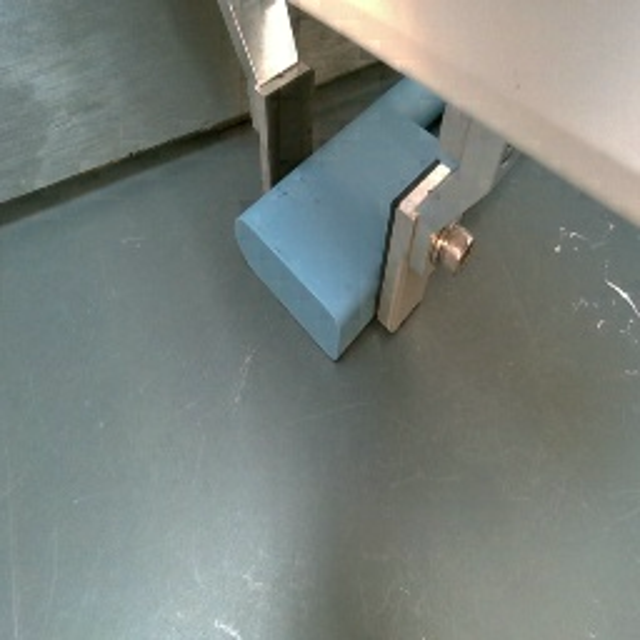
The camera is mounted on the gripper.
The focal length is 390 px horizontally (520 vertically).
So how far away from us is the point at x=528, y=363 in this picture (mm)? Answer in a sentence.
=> From where the picture was taken, the point at x=528, y=363 is about 133 mm away.
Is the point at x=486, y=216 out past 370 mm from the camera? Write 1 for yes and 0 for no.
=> 0
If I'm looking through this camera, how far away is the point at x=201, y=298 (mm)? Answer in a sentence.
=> In camera coordinates, the point at x=201, y=298 has a depth of 145 mm.
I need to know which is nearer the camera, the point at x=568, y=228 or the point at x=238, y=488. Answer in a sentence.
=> The nearer to the camera, of the point at x=568, y=228 and the point at x=238, y=488, is the point at x=238, y=488.
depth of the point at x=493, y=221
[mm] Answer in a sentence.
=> From the lens, the point at x=493, y=221 is about 161 mm away.
